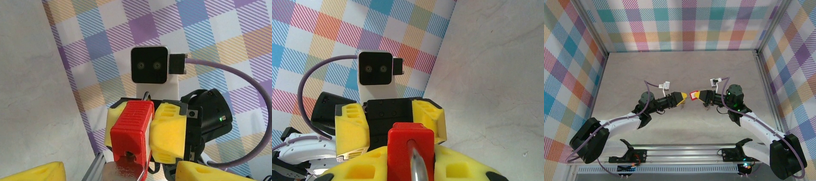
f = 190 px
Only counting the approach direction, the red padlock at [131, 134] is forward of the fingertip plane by 0.8 inches.
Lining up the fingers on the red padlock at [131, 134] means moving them 0.3 inches right and 0.3 inches up.
